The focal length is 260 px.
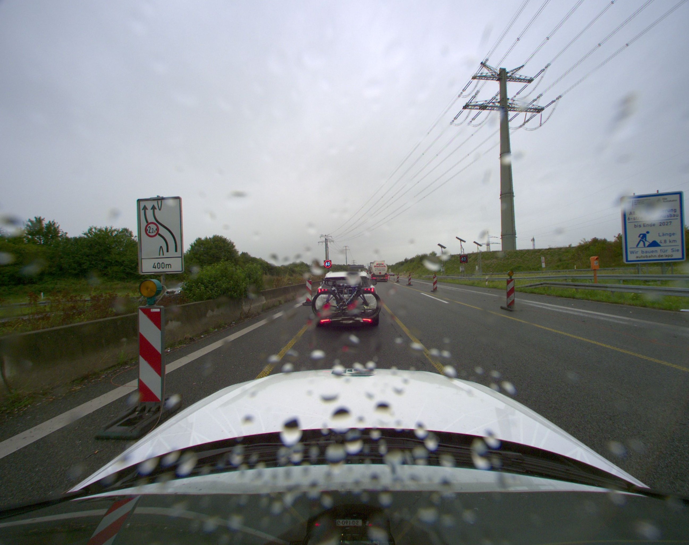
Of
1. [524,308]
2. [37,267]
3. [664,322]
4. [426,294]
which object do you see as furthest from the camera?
[37,267]

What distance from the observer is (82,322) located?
4.44m

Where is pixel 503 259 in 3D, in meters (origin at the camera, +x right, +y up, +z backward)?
(36.29, 2.75, -60.84)

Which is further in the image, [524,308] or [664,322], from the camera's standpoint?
[524,308]

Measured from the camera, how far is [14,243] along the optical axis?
41.5m

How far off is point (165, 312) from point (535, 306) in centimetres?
1225

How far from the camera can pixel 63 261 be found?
42.1m

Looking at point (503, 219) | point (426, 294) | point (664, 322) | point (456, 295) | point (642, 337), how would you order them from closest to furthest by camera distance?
point (642, 337), point (664, 322), point (456, 295), point (426, 294), point (503, 219)

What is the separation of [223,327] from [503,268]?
62666mm

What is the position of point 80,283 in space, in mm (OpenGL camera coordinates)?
(-44612, -2112, -42782)

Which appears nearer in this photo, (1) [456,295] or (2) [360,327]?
(2) [360,327]

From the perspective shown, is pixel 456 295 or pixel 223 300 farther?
pixel 456 295

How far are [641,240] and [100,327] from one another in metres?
25.4

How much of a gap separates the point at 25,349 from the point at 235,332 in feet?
12.2

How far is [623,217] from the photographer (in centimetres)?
1602

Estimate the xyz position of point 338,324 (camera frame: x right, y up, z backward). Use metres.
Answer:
(-0.26, -1.22, -6.01)

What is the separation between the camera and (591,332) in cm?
605

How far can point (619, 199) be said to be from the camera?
16377 mm

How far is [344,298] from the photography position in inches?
250

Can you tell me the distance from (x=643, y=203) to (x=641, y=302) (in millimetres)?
10298

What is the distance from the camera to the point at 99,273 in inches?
1828

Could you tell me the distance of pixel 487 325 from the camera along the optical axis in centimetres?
709

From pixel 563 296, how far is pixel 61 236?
246 feet
